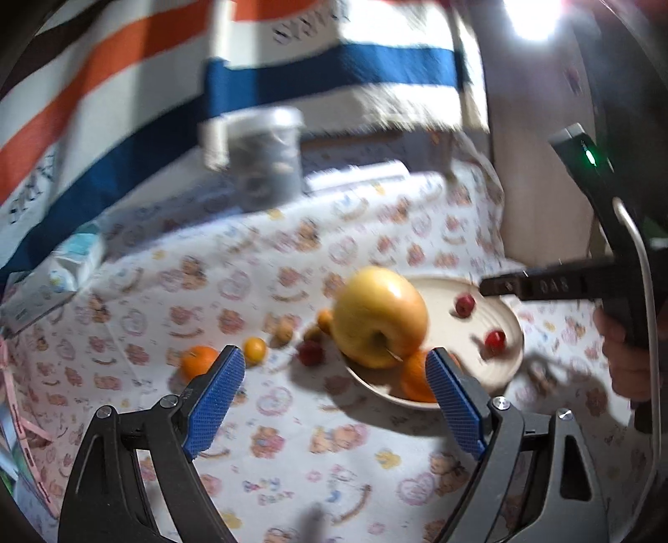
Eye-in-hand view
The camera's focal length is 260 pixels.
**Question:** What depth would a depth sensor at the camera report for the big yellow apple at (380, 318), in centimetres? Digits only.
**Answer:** 19.7

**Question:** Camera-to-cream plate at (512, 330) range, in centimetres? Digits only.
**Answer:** 21.9

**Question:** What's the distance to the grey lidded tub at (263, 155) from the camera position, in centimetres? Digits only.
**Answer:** 23.7

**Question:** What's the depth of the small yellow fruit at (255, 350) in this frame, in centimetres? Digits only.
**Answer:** 26.3

